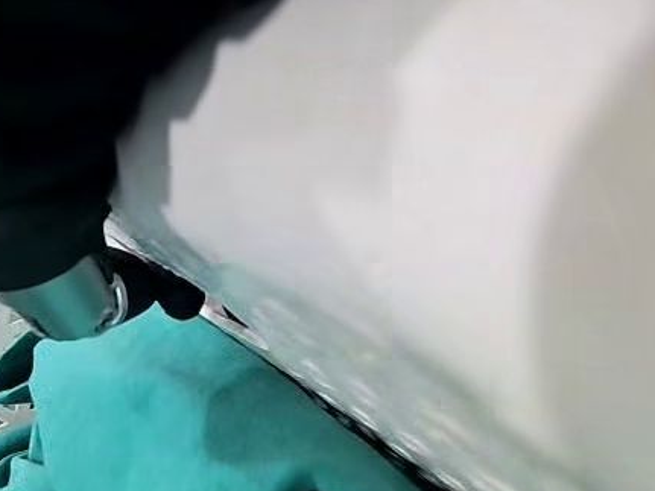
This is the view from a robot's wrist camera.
**Say which is more distant from the camera: the spot at (196, 347) or the spot at (506, 453).**
spot at (196, 347)

**Camera-to-spot at (350, 187) range in cm? Leave out the unit.**
6.3

**which one is more distant the spot at (327, 385) or the spot at (306, 205)**
spot at (327, 385)

